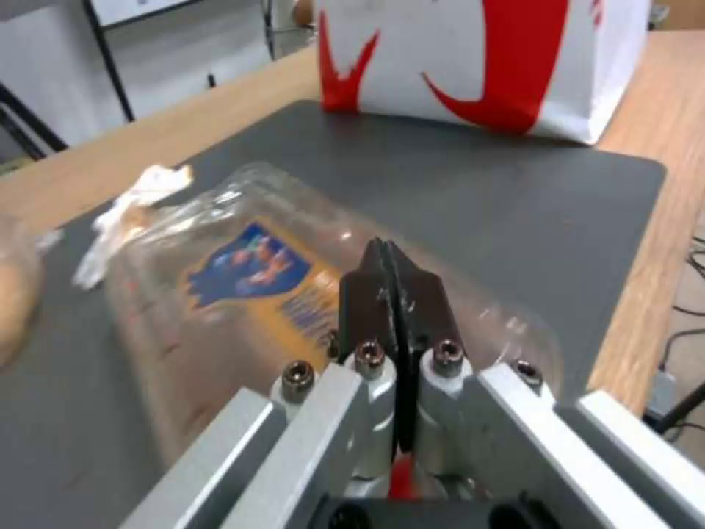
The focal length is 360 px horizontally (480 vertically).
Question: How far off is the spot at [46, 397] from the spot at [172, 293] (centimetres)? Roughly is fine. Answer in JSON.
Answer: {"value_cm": 7}

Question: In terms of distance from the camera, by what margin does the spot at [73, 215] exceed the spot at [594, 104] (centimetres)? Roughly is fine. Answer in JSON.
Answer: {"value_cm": 8}

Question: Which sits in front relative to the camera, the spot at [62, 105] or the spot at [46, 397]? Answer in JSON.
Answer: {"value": "spot at [46, 397]"}

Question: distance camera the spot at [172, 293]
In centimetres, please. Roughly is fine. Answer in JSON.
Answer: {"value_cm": 21}

